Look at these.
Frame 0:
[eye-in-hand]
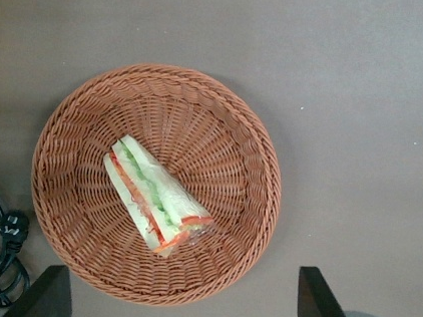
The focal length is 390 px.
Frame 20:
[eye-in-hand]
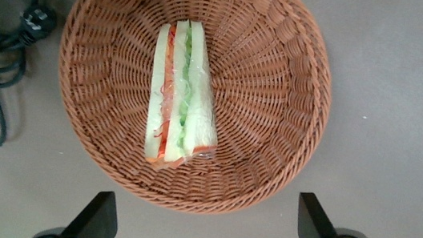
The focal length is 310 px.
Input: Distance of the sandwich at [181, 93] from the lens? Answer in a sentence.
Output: The estimated depth of the sandwich at [181, 93] from the camera is 29.0 centimeters.
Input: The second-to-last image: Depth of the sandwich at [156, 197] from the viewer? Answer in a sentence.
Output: The sandwich at [156, 197] lies at roughly 41.1 centimeters from the camera.
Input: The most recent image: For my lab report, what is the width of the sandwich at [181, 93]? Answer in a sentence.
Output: To grasp the sandwich at [181, 93], the gripper must open about 6.3 centimeters.
